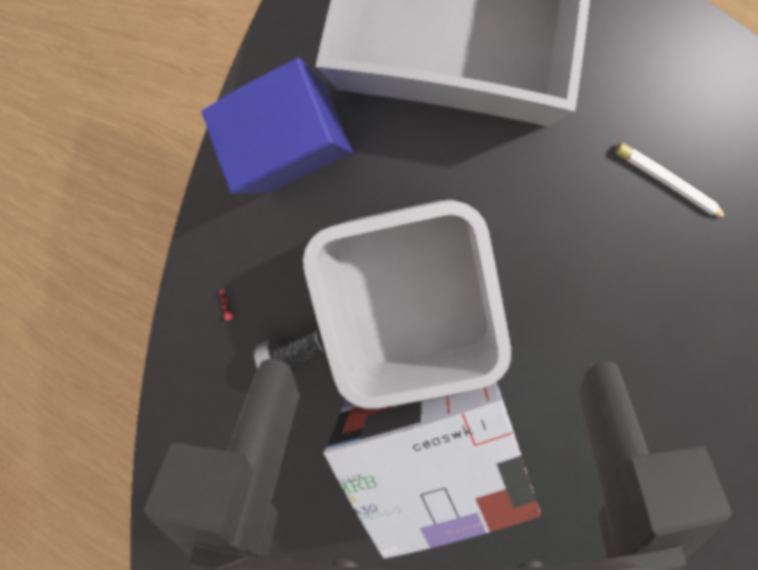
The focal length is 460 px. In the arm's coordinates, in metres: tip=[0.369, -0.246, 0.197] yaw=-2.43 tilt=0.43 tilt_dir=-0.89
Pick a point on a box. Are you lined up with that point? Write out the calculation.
Box: at (432, 470)
Spot straight below the gripper: (435, 281)
Gap right in the picture ≈ -0.001 m
Gap up in the picture ≈ -0.097 m
Picture right, in the arm's axes = (cos(yaw), sin(yaw)) = (cos(-2.43), sin(-2.43)) = (-0.757, -0.653)
Picture up, in the arm's axes = (-sin(yaw), cos(yaw)) = (0.653, -0.757)
Move = gap right × picture right + gap up × picture up = -0.001 × (-0.757, -0.653) + (-0.097) × (0.653, -0.757) = (-0.063, 0.074) m
Goal = tip + move = (0.369, -0.246) + (-0.063, 0.074) = (0.306, -0.172) m
Distance to move = √((-0.063)² + 0.074²) = 0.097 m
Lined up (within 0.02 m)? 0.097 ≥ 0.02, so no
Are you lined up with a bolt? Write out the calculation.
Bolt: at (291, 351)
Spot straight below the gripper: (435, 281)
Gap right in the picture ≈ -0.096 m
Gap up in the picture ≈ -0.045 m
Picture right, in the arm's axes = (cos(yaw), sin(yaw)) = (cos(-2.43), sin(-2.43)) = (-0.757, -0.653)
Picture up, in the arm's axes = (-sin(yaw), cos(yaw)) = (0.653, -0.757)
Move = gap right × picture right + gap up × picture up = -0.096 × (-0.757, -0.653) + (-0.045) × (0.653, -0.757) = (0.043, 0.097) m
Goal = tip + move = (0.369, -0.246) + (0.043, 0.097) = (0.412, -0.149) m
Distance to move = √(0.043² + 0.097²) = 0.106 m
Lined up (within 0.02 m)? 0.106 ≥ 0.02, so no
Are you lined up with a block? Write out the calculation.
Block: at (275, 130)
Spot straight below the gripper: (435, 281)
Gap right in the picture ≈ -0.087 m
Gap up in the picture ≈ 0.092 m
Picture right, in the arm's axes = (cos(yaw), sin(yaw)) = (cos(-2.43), sin(-2.43)) = (-0.757, -0.653)
Picture up, in the arm's axes = (-sin(yaw), cos(yaw)) = (0.653, -0.757)
Move = gap right × picture right + gap up × picture up = -0.087 × (-0.757, -0.653) + 0.092 × (0.653, -0.757) = (0.126, -0.013) m
Goal = tip + move = (0.369, -0.246) + (0.126, -0.013) = (0.495, -0.259) m
Distance to move = √(0.126² + (-0.013)²) = 0.127 m
Lined up (within 0.02 m)? 0.127 ≥ 0.02, so no
